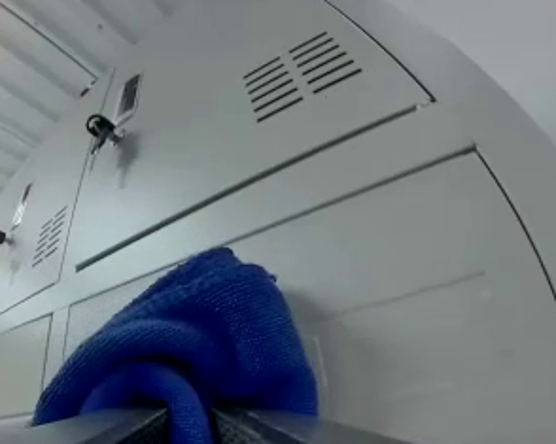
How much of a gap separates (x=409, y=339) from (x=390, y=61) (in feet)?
0.46

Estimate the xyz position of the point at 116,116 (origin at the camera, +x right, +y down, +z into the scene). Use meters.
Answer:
(-0.183, -0.132, 0.293)

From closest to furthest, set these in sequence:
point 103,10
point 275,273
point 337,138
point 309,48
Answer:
point 275,273
point 337,138
point 309,48
point 103,10

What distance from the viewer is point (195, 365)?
90 millimetres

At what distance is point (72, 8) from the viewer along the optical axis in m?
0.98

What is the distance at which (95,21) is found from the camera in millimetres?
1077

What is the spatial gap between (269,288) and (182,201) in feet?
0.30

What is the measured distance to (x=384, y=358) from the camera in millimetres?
91

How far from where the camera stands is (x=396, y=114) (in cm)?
13.5

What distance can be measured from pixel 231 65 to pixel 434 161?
177 mm

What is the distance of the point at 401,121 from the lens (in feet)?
0.43

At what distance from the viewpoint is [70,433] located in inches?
2.03

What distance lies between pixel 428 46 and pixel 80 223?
0.29m

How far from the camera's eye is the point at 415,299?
0.10 meters

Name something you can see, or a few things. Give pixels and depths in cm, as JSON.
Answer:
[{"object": "cloth", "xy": [186, 369], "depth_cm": 9.0}]

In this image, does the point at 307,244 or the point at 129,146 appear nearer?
the point at 307,244

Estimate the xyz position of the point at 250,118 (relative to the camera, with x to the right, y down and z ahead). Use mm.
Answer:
(-15, -66, 178)

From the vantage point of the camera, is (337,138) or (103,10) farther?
(103,10)
